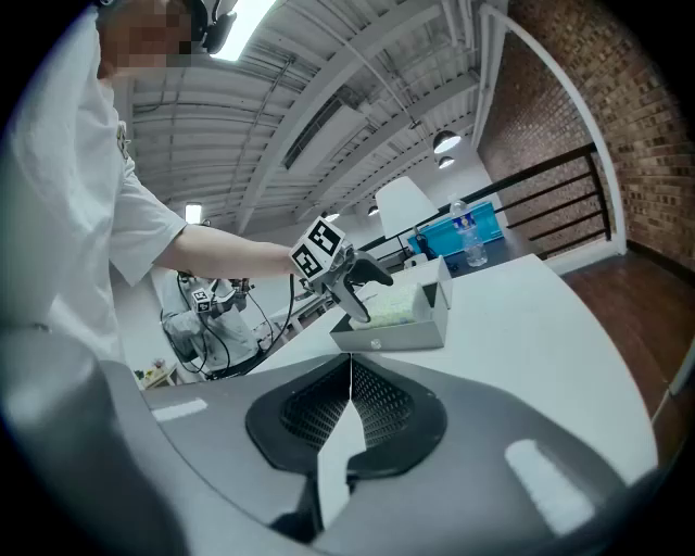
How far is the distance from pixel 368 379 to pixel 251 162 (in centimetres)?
313.1

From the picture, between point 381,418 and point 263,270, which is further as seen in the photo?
point 263,270

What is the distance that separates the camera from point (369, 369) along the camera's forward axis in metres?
0.079

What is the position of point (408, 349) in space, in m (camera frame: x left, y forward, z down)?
(-0.107, 0.267, 0.134)

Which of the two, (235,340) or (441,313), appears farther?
(235,340)

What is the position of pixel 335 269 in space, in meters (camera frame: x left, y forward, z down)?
(0.023, 0.264, -0.007)

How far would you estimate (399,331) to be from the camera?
0.263 metres

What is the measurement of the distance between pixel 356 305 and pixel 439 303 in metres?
0.150

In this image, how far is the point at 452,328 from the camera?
0.255m

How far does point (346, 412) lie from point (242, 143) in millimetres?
2852

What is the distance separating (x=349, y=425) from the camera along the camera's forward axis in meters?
0.170

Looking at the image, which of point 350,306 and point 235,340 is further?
point 235,340

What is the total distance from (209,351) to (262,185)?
8.926 ft

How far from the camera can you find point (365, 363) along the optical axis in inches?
3.40

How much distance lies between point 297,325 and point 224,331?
0.744 m

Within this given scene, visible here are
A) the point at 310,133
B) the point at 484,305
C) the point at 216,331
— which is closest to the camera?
the point at 484,305

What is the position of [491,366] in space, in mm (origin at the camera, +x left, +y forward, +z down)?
(-177, 149, 115)

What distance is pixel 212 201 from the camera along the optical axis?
2.353m

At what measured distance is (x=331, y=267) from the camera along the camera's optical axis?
0.846 ft

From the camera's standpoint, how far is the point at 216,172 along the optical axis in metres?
1.824

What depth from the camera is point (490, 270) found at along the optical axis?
13.47 inches

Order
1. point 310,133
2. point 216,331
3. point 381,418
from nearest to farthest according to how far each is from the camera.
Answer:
point 381,418 < point 216,331 < point 310,133

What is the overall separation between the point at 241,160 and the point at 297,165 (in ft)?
2.929
